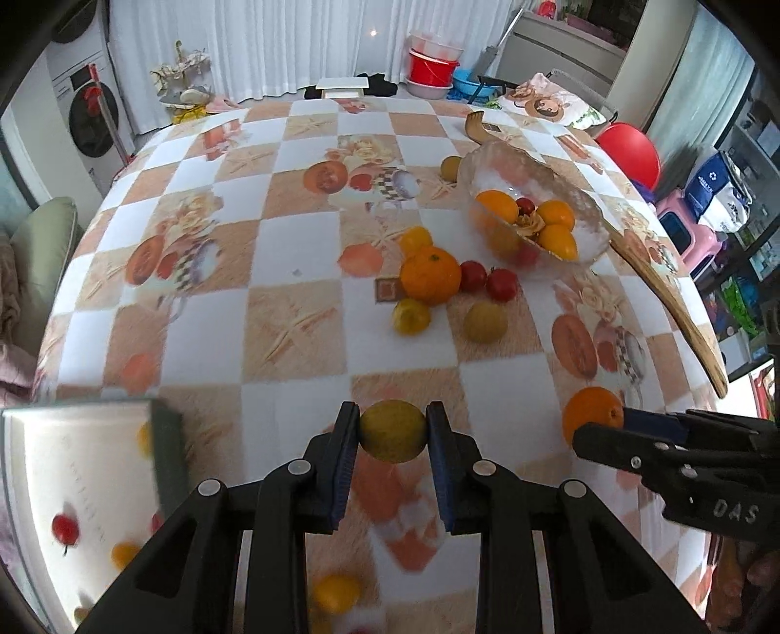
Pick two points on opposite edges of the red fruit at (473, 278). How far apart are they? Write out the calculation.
True size ≈ 2.0 cm
Opposite edges: (473, 292), (474, 261)
Size in pixels = √((474 − 473)² + (292 − 261)²) = 31 px
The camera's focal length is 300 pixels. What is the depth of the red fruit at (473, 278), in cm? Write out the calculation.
Distance = focal length × true size ÷ size in pixels = 300 × 2.0 ÷ 31 = 19.4 cm
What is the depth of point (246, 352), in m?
0.162
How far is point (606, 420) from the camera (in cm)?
12.2
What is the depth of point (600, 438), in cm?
11.1
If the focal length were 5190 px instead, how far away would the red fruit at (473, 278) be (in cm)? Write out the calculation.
Distance = focal length × true size ÷ size in pixels = 5190 × 2.0 ÷ 31 = 334.8 cm
